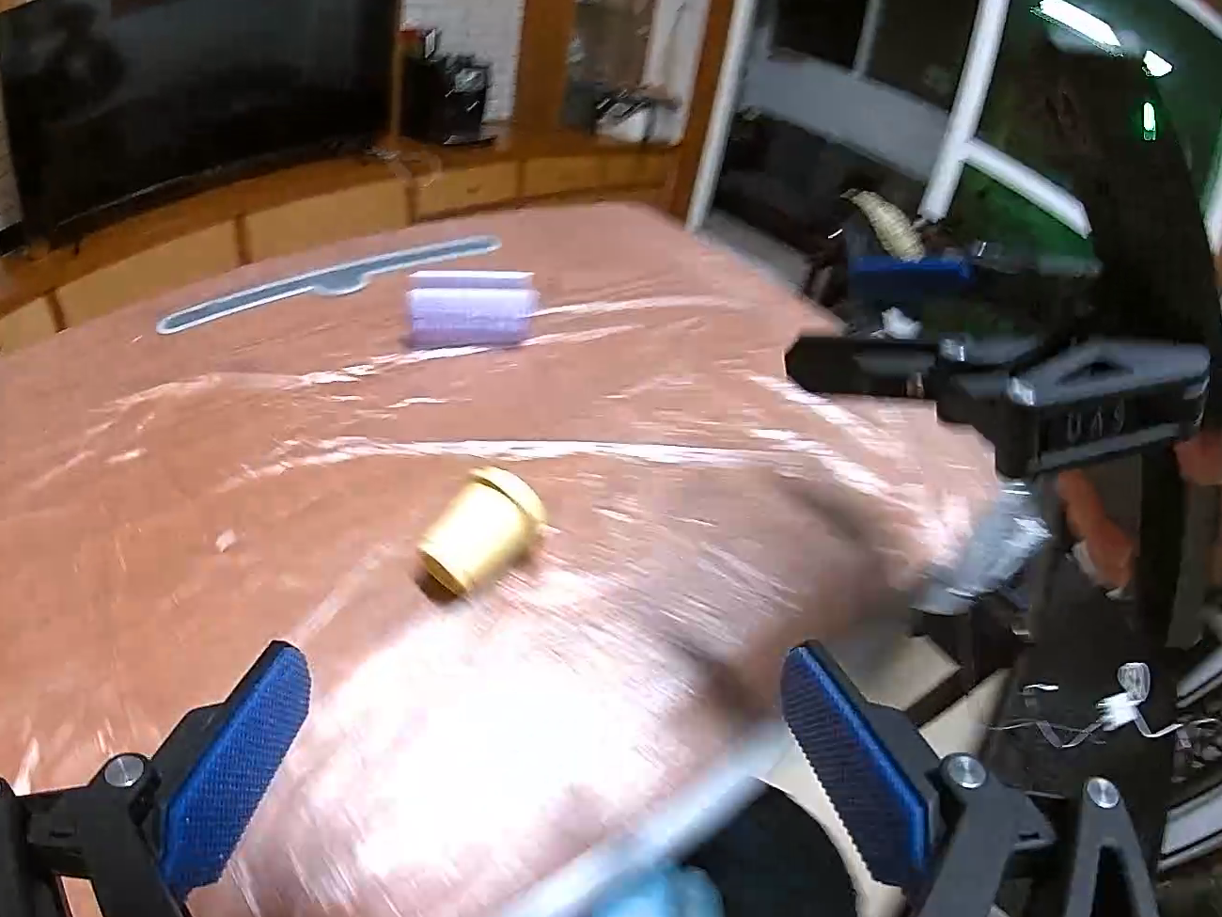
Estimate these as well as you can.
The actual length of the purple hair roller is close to 73 millimetres.
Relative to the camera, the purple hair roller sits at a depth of 312 millimetres.
